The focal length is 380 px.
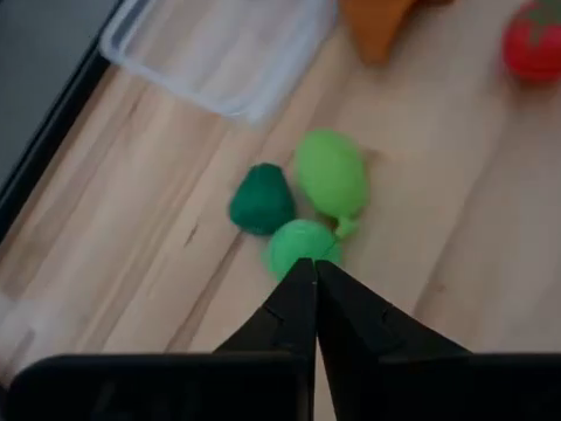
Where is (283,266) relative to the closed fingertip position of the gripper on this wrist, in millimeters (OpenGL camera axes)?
(-8, -17, -142)

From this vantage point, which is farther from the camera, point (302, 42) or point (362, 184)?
point (302, 42)

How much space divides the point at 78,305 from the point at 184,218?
0.128m

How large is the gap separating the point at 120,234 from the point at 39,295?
10.4 centimetres

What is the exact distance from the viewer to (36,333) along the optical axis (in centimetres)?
34.9

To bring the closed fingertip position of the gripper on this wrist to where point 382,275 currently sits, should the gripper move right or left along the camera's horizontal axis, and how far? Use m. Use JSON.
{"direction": "right", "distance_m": 0.063}

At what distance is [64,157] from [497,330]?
42.3 centimetres

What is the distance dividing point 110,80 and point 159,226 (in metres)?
0.188

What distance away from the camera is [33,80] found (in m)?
1.897

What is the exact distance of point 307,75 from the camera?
1.106 feet

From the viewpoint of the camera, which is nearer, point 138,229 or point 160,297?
point 160,297

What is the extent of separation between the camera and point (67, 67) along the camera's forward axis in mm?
1851

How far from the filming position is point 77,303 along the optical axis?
0.345 m

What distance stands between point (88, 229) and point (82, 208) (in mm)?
25

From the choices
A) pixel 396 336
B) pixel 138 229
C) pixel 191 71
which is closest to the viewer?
pixel 396 336

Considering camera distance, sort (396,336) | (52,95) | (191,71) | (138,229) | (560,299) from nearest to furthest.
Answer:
1. (396,336)
2. (560,299)
3. (138,229)
4. (191,71)
5. (52,95)

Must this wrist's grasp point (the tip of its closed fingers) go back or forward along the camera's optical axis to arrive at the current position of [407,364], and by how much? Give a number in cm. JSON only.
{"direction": "back", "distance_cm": 6.2}

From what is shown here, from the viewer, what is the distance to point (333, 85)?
32.6cm

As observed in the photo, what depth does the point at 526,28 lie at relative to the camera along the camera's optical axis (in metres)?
0.245

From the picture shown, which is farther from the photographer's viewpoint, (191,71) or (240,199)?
(191,71)

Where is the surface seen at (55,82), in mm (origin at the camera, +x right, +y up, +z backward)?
(-1103, 627, -1843)

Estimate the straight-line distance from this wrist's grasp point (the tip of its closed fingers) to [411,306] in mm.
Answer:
176

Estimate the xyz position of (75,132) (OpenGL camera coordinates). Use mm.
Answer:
(-221, 84, -405)

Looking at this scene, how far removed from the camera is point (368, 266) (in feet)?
0.905

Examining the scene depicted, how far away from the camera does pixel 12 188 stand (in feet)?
1.274

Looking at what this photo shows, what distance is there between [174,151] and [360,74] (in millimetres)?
182

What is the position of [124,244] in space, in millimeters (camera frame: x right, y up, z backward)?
(-144, -32, -347)
